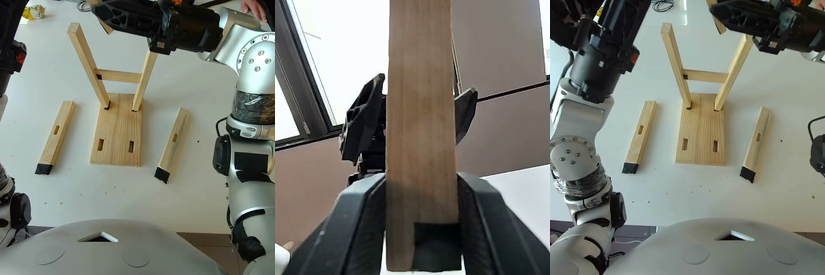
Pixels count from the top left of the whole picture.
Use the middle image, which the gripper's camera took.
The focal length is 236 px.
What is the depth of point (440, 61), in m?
0.106
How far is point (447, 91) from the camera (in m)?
0.103
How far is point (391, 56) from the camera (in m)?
0.107
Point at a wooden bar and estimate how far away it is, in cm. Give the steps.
Position in the image: (420, 83)
Endpoints: (387, 119), (454, 118)
Size in the image = √((454 - 387)² + (119 - 118)²) = 67 px
Physical size ≈ 2.9 cm
Depth = focal length × physical size / size in the image = 236 × 2.9 / 67 = 10.2 cm
